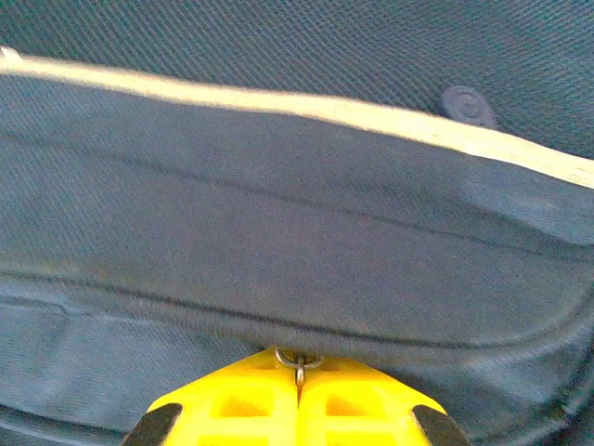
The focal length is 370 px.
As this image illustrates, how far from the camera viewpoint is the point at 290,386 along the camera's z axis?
0.070 meters

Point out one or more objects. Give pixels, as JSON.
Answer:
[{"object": "small metal zip ring", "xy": [300, 370]}]

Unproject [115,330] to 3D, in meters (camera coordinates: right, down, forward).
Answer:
(-0.056, 0.032, 0.112)

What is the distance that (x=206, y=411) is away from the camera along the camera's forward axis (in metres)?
0.063

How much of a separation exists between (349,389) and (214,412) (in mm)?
26

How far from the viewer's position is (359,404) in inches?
2.77

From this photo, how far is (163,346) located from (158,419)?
55 millimetres

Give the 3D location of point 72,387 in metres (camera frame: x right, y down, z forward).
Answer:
(-0.073, 0.053, 0.118)

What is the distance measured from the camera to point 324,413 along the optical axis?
62mm

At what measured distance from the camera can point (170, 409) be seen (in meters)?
0.062

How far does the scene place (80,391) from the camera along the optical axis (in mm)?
118

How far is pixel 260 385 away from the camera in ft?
0.233

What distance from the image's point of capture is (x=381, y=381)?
7.2cm
